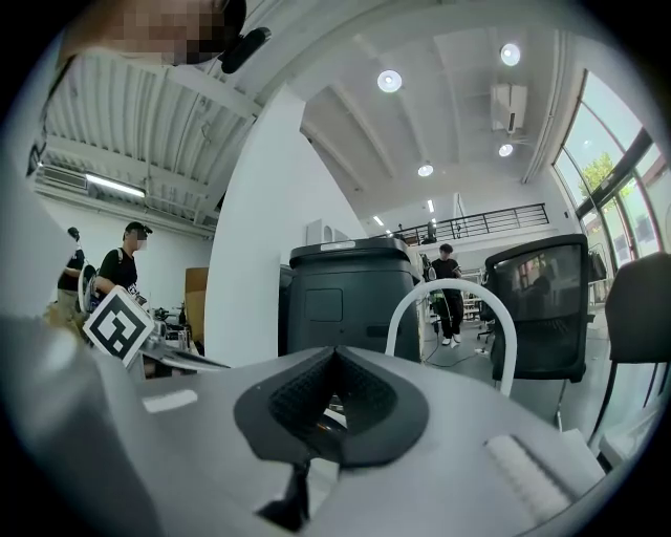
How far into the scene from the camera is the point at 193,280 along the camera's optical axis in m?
1.11

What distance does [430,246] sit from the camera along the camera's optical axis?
5146mm

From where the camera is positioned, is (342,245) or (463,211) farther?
(463,211)

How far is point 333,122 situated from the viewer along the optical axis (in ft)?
12.95

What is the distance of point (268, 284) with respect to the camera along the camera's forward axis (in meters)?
0.59

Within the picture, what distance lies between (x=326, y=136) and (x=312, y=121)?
71.1 centimetres

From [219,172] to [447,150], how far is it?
667.9 centimetres

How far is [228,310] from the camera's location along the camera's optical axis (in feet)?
1.55

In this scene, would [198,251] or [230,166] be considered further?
[198,251]

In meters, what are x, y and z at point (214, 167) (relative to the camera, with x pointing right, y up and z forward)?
(-1.713, 1.423, 1.697)

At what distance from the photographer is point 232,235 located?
494 millimetres

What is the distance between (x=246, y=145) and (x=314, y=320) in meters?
0.96

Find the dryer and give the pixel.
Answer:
[322,425]

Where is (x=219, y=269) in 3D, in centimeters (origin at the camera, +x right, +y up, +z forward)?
(-43.0, -0.5, 51.4)

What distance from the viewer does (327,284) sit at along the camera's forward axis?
1.942 feet

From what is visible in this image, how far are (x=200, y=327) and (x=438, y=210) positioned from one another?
8.18 meters

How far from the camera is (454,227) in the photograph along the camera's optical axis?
5.34m

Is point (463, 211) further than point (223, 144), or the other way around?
point (463, 211)
